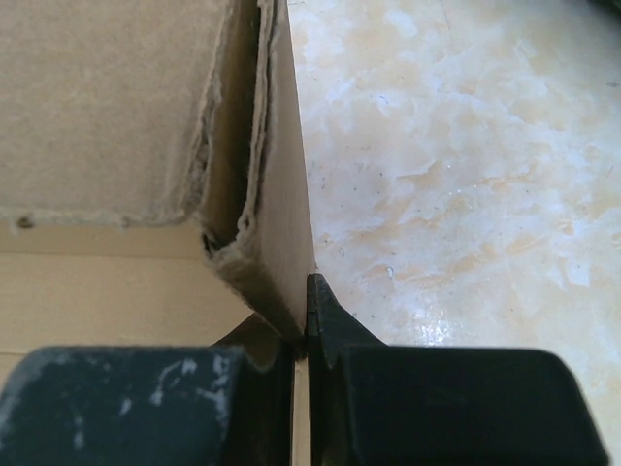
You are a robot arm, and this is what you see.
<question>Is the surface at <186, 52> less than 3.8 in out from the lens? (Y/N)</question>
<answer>Y</answer>
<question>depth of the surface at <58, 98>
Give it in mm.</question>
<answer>64 mm</answer>
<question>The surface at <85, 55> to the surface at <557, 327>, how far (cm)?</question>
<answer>23.7 cm</answer>
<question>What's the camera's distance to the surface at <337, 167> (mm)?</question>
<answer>233 mm</answer>
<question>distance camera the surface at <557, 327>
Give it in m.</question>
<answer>0.205 m</answer>
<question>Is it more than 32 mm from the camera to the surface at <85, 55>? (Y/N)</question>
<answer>Y</answer>
